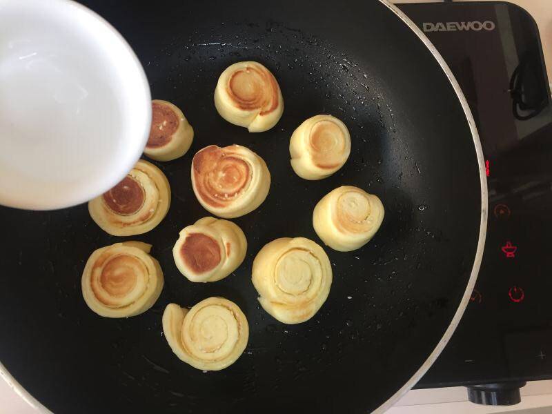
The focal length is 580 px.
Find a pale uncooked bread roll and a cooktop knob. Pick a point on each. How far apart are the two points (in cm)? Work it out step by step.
Pale uncooked bread roll: pixel (292, 279), depth ≈ 42.2 cm
Cooktop knob: pixel (496, 393), depth ≈ 42.9 cm
Gap across the image ≈ 17.3 cm
Depth gap = 42.9 - 42.2 = 0.7 cm
Distance = √(gap across the image² + depth gap²) = √(17.3² + 0.7²) = 17.3 cm
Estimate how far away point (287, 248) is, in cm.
42.7
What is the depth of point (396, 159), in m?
0.458
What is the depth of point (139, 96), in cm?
32.3
